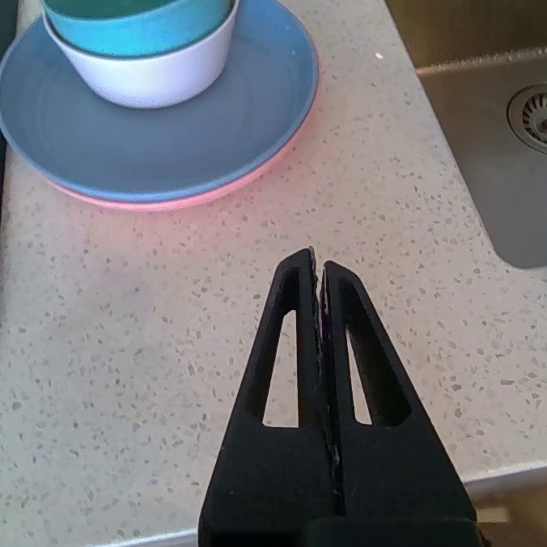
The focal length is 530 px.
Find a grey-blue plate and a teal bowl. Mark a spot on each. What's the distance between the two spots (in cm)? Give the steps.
Grey-blue plate: pixel (125, 154), depth ~ 31.6 cm
Teal bowl: pixel (118, 25), depth ~ 27.7 cm
Difference in the image plane ~ 5.9 cm
Depth difference = 31.6 - 27.7 = 3.9 cm
Straight-line distance = sqrt(difference in the image plane**2 + depth difference**2) = sqrt(5.9**2 + 3.9**2) = 7.1 cm
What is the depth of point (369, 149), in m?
0.324
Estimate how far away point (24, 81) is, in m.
0.339
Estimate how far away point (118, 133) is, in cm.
32.8
